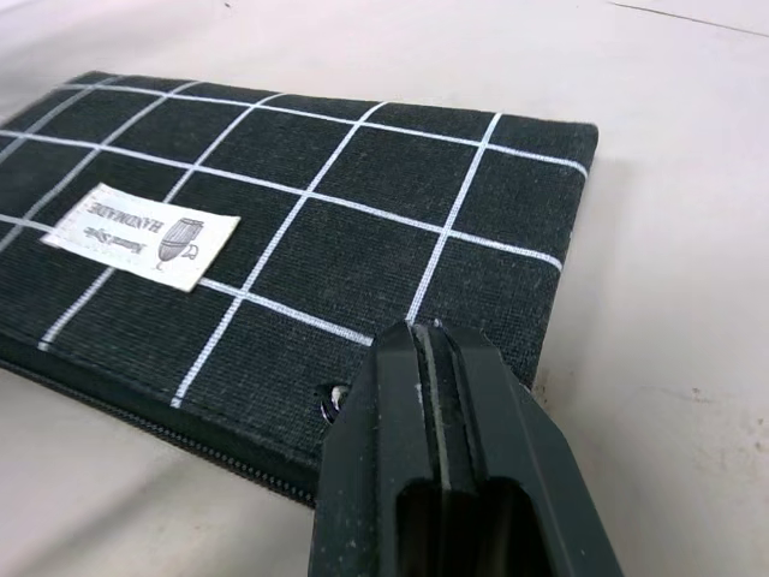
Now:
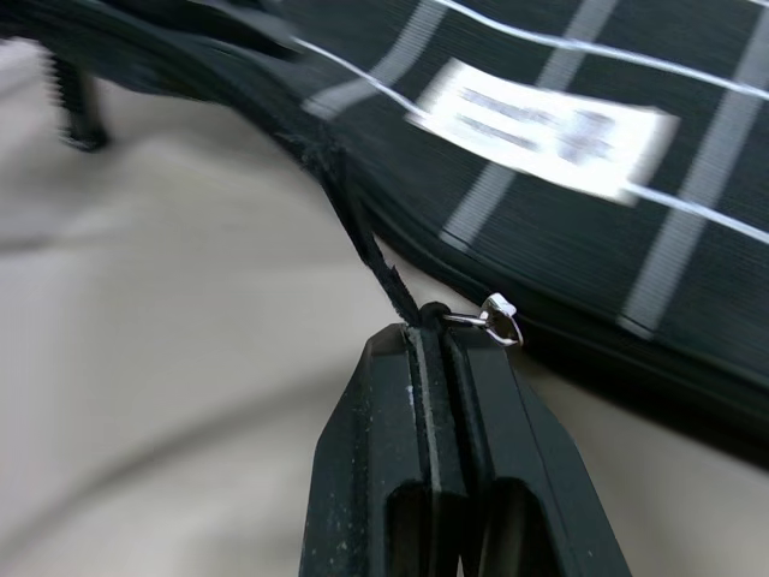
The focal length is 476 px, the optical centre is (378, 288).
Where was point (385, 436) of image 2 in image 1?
on the gripper
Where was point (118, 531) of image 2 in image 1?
out of view
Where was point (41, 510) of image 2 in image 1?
out of view
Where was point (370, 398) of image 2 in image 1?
on the gripper
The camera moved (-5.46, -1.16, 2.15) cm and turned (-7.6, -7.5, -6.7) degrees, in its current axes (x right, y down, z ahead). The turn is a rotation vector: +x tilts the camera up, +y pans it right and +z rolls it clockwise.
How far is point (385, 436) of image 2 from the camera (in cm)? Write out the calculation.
Match in image 1: it moves with the camera, so can't triangulate
Estimated depth: about 6.2 cm
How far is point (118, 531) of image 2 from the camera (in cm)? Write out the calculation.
Match in image 1: out of view, so can't triangulate
Estimated depth: about 9.7 cm
